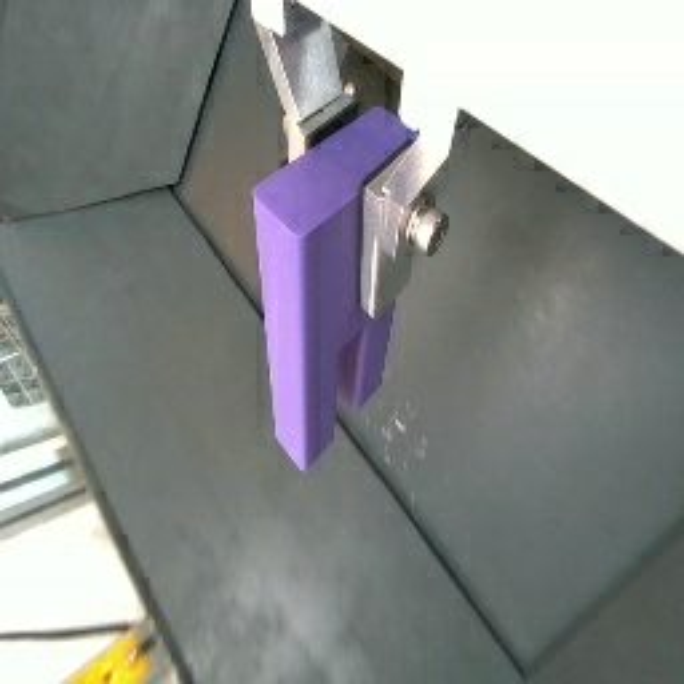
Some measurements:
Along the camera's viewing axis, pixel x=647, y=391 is 277 millimeters out.
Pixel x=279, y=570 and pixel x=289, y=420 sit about 243 millimeters from each other.
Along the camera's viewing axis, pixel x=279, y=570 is 361 millimeters out.
